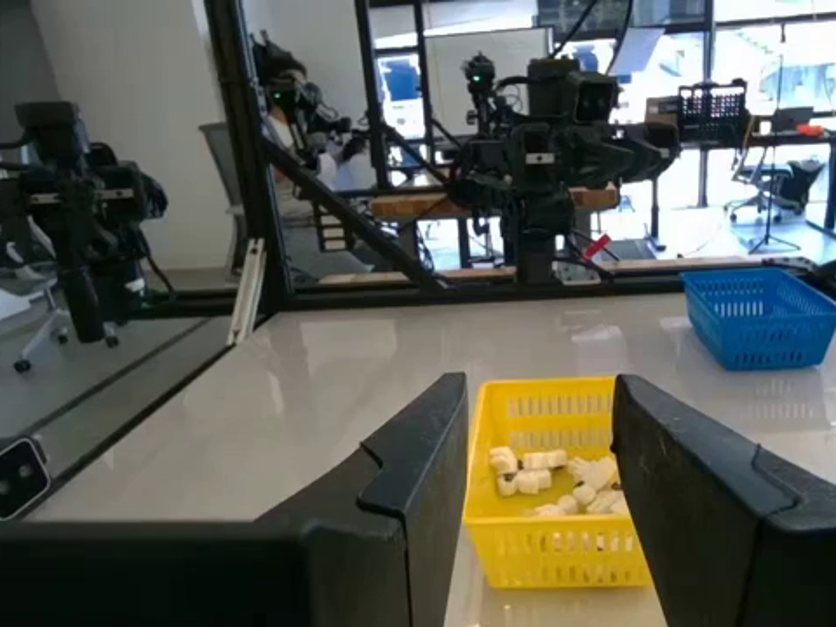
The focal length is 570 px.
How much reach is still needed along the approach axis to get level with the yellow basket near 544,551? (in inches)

5.5 in

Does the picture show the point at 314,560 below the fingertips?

yes

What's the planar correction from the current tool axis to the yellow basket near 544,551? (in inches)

0.5 in right, then 6.6 in down

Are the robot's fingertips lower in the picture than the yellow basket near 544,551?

no

